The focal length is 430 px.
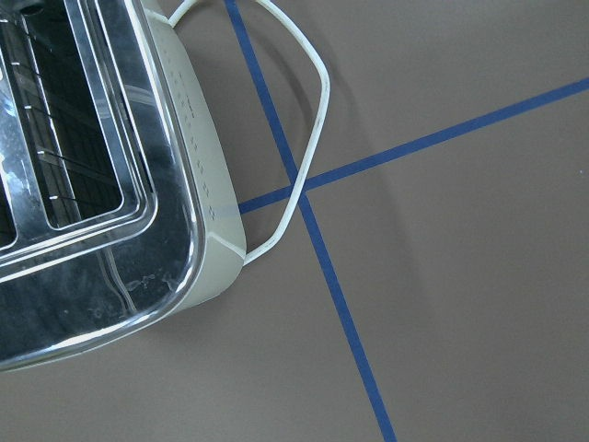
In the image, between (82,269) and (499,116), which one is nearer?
(82,269)

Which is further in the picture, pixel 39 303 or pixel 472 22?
pixel 472 22

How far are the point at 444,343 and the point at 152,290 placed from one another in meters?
0.268

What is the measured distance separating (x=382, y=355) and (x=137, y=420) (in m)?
0.218

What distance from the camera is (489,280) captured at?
36.9cm

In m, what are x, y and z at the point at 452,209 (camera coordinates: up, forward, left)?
(0.012, 0.375, -0.138)

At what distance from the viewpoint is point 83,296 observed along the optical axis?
195 mm

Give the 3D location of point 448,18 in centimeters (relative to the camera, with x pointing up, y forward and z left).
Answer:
(18.6, 38.9, -14.1)

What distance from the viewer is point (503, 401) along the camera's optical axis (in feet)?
1.185

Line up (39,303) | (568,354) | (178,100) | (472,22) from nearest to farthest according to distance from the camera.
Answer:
(39,303) < (178,100) < (568,354) < (472,22)

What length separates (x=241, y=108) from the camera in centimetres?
38.7

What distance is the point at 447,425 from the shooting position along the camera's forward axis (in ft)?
1.185

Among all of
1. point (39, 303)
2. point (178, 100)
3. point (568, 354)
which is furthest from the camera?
point (568, 354)

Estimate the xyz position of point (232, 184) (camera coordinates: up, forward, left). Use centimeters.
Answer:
(3.4, 38.2, 5.6)

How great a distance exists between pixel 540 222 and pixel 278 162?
0.236 meters

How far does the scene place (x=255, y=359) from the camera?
1.212ft

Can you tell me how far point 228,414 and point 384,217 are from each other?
21.7 centimetres

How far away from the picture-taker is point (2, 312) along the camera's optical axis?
19.5cm

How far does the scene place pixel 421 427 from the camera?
1.186 ft

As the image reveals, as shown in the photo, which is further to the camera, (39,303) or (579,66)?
(579,66)

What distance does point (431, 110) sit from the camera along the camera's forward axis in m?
0.382

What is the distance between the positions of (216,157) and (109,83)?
121 mm

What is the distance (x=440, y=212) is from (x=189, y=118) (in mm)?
233
